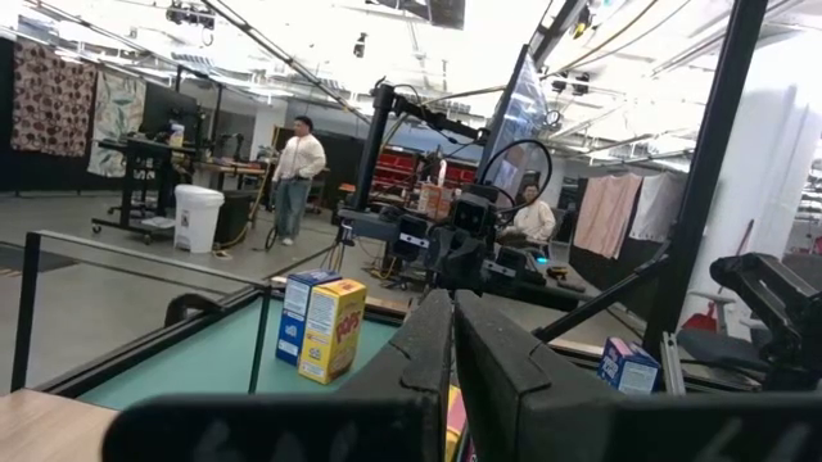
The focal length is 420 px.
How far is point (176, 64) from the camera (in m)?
4.717
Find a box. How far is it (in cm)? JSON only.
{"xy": [338, 297], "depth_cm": 52.0}
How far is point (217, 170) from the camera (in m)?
4.346
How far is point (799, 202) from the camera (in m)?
2.972
